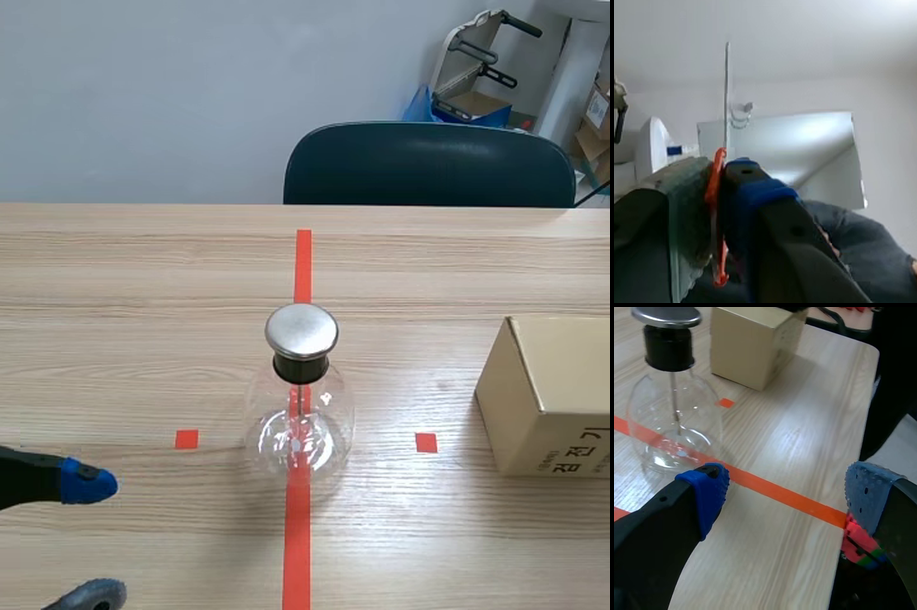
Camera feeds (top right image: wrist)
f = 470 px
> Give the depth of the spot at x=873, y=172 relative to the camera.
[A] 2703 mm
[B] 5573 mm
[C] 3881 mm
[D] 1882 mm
A
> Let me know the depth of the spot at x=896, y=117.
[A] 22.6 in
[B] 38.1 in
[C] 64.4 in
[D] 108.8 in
D
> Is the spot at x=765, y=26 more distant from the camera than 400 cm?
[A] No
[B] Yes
A
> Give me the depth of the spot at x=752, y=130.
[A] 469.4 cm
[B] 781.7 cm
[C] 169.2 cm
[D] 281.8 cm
D
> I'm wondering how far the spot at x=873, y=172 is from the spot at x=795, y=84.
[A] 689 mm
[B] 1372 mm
A
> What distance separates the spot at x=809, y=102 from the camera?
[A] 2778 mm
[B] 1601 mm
A
